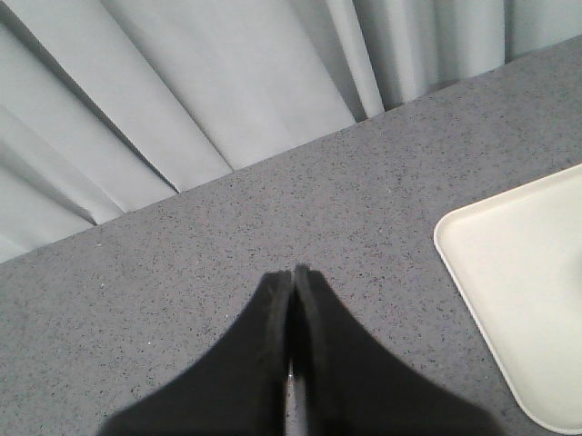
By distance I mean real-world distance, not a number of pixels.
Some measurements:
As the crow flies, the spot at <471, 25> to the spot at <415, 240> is 291 mm.
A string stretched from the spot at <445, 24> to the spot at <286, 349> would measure 585 mm.
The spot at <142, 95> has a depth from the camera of 524 mm.
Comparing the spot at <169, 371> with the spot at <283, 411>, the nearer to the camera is the spot at <283, 411>.
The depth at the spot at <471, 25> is 563 mm.
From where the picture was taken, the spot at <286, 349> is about 95 mm away.
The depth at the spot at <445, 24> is 582 mm.
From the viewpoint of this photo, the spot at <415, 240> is 475 mm away.
